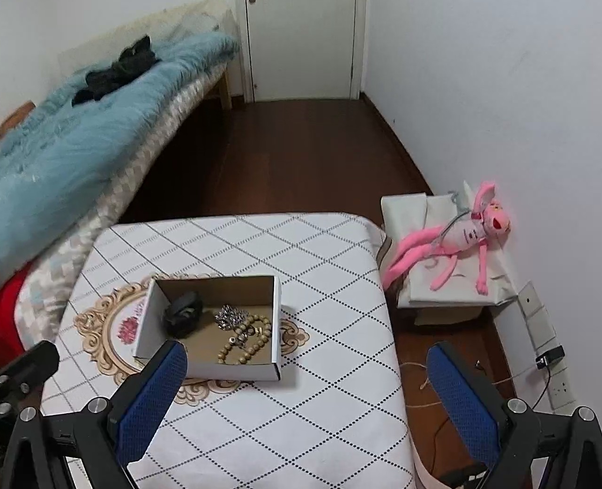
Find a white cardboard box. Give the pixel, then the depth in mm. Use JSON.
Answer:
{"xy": [210, 369], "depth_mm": 296}

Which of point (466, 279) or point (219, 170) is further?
point (219, 170)

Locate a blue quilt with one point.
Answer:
[51, 167]

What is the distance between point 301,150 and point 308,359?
135.5 centimetres

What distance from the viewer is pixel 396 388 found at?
318 mm

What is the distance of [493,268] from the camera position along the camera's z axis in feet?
2.260

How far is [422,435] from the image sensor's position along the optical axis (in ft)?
1.968

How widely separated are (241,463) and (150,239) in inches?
16.47

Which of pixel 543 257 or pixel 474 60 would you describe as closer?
pixel 543 257

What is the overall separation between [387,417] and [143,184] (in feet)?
5.027

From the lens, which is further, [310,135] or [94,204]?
[310,135]

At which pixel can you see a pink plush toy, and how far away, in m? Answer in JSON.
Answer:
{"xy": [454, 242], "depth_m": 0.747}

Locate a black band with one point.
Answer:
[183, 313]

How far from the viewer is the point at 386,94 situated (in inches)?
61.51

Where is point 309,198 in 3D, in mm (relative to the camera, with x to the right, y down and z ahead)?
(36, -200, 1253)

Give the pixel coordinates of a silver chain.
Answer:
(230,317)

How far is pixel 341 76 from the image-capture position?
196.0cm

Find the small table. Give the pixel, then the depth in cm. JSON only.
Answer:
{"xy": [290, 420], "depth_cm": 29.7}

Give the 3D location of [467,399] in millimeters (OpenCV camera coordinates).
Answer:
(51, 47, 69)

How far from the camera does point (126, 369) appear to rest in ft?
1.089

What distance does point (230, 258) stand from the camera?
18.39 inches

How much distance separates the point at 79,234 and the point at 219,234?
349mm

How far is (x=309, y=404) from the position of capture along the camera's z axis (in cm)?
31.1
